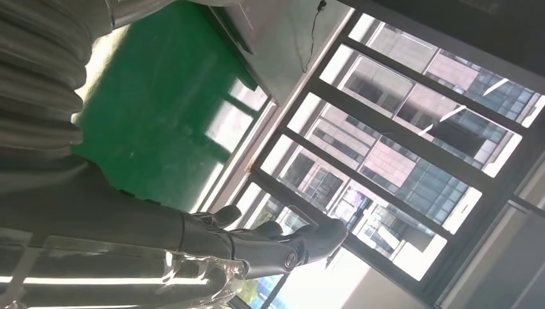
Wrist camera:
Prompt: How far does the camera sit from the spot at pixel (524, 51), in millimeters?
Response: 372

